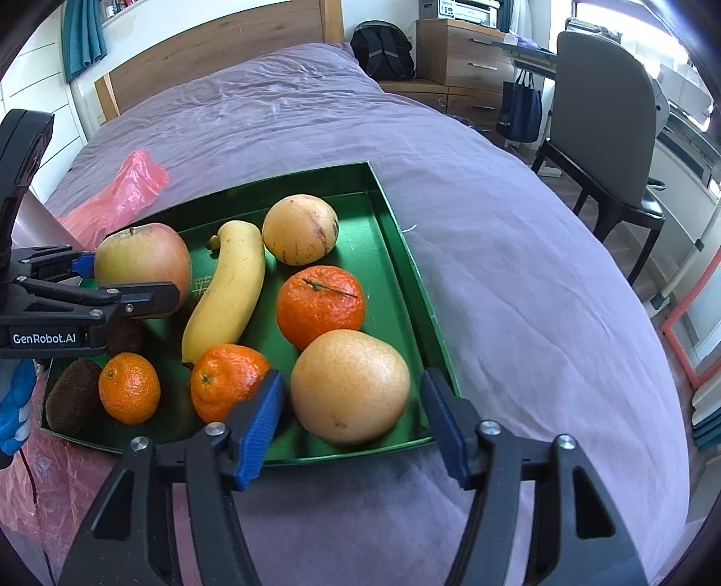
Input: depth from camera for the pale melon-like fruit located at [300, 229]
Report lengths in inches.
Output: approximately 7 in
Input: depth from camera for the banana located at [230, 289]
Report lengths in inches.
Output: approximately 6 in
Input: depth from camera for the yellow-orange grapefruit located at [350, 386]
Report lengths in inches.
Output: approximately 4 in
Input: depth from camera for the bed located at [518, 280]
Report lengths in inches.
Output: approximately 6 in
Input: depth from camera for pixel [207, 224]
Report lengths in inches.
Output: approximately 9 in
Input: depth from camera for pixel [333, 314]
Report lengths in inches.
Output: approximately 5 in
